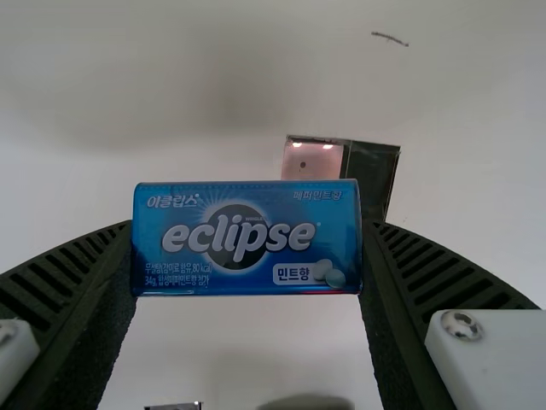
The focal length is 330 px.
Q: If I'm looking through this camera, how far away is point (439, 137) (meters)? Number only.
A: 0.197
Q: If I'm looking through this camera, how far away is point (485, 216) (meters)? Number only.
A: 0.221
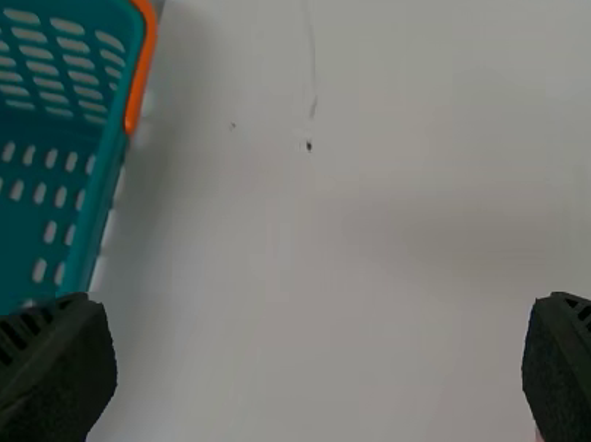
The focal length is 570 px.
Q: If I'm looking through this camera, how far away is the basket seen at (75, 247) (meters)? Number only.
A: 0.322
Q: If I'm looking through this camera, how far away is point (62, 164) (meters)? Number only.
A: 0.560
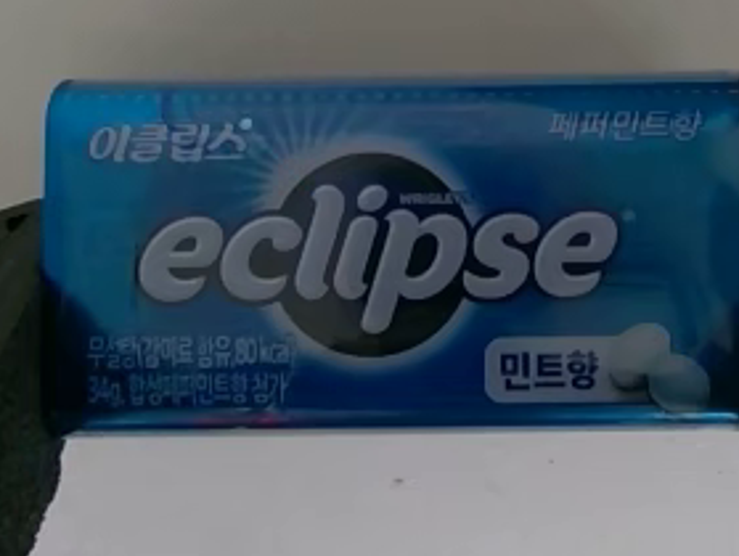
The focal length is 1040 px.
Q: If I'm looking through this camera, how far away is point (568, 54) (meters)? Number only.
A: 0.129
Q: If I'm looking through this camera, how far away is point (711, 517) (meters)? Number only.
A: 0.143
